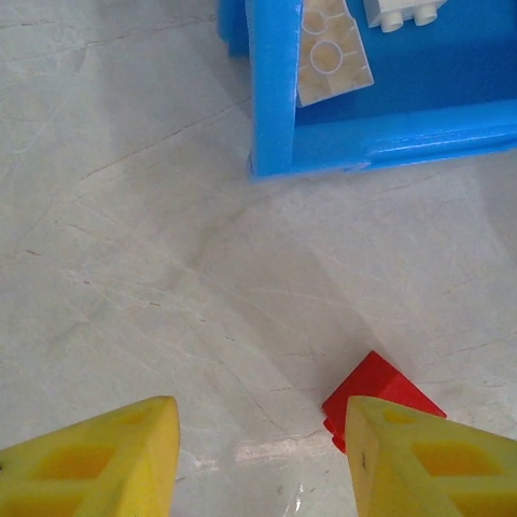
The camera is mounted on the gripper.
A puck slides from the red lego near x=374, y=377 horizontally toward the left border of the image. Will it go over the image's central vertical line?
Yes.
From the wrist camera's view, which side of the red lego near x=374, y=377 faces toward the gripper: right or left?
Left.
